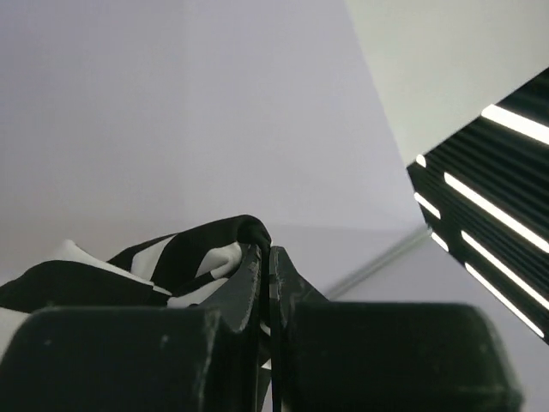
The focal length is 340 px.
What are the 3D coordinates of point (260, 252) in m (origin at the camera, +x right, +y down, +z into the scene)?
(-0.006, 0.017, 0.131)

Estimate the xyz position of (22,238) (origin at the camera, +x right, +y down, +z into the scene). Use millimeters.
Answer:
(-518, 62, 683)

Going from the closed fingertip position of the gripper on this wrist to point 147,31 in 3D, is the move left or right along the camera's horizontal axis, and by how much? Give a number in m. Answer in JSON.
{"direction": "left", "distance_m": 0.217}

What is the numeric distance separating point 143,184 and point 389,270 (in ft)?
2.688

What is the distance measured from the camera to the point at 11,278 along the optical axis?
0.720m

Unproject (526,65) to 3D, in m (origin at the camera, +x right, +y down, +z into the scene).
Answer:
(0.703, -0.399, 0.934)

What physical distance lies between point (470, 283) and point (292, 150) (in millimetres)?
707

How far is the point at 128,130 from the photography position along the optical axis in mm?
644

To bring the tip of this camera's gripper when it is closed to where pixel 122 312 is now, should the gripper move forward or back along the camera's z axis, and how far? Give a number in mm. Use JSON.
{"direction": "back", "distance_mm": 116}

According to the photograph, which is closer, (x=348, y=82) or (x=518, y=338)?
(x=348, y=82)

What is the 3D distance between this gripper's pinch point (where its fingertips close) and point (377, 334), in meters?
0.118

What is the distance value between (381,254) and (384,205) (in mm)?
205

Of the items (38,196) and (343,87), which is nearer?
(38,196)

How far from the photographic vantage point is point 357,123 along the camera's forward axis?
81.9cm

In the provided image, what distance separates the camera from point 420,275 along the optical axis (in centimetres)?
108.2

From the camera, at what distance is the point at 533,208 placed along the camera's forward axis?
6.247ft

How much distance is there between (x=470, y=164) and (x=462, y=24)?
1.600 meters

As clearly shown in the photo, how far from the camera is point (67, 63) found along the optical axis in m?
0.559

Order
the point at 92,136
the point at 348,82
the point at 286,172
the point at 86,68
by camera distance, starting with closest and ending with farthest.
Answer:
the point at 86,68
the point at 92,136
the point at 348,82
the point at 286,172

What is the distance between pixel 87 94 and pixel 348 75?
1.735 ft

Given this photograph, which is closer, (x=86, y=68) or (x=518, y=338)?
(x=86, y=68)

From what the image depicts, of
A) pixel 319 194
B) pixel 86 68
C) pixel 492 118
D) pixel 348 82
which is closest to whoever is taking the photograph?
pixel 86 68

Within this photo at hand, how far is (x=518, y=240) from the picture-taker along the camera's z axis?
6.952 feet

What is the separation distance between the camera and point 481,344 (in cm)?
3.2

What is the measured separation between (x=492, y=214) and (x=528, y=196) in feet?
1.102

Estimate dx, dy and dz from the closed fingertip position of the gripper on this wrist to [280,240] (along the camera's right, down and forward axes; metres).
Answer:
(0.016, 0.071, 0.774)

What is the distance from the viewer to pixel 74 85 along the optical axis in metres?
0.577
